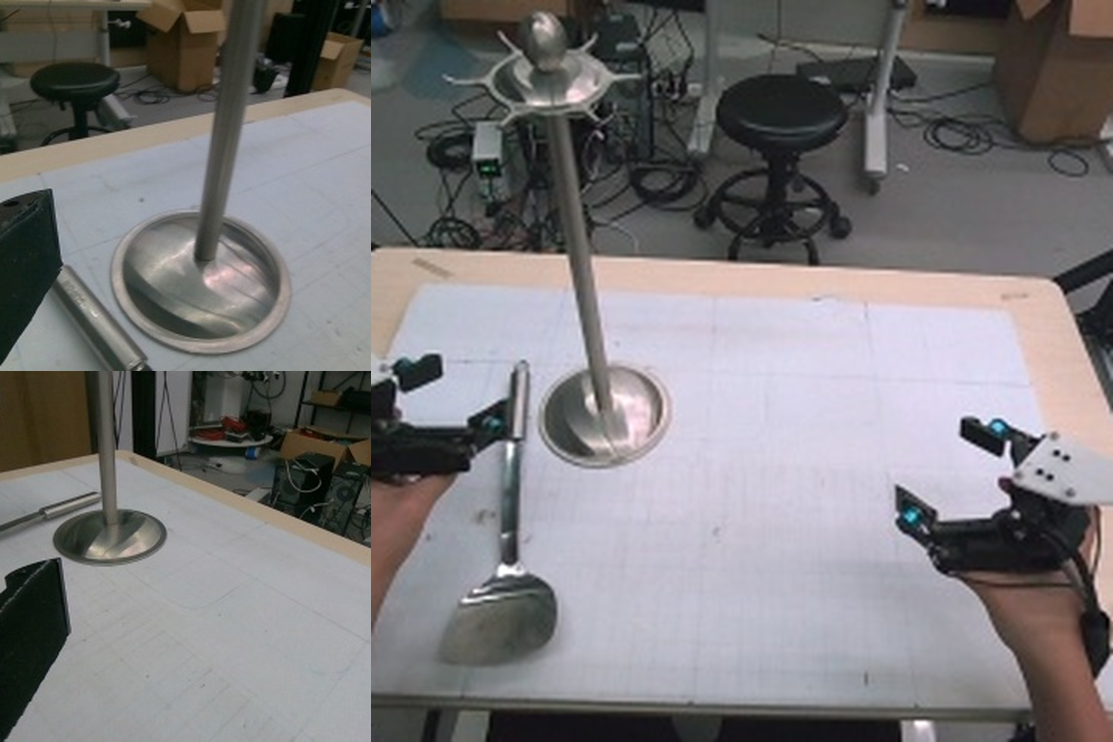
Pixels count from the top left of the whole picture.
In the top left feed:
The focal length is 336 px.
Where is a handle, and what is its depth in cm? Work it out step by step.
Location: (96, 317)
Opposite edges: (83, 337), (110, 315)
Size in the image = √((110 - 83)² + (337 - 315)²) = 35 px
True size ≈ 2.2 cm
Distance = focal length × true size / size in the image = 336 × 2.2 / 35 = 21.1 cm
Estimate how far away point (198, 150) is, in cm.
44.1
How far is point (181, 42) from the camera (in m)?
2.069
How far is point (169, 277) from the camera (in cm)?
26.7
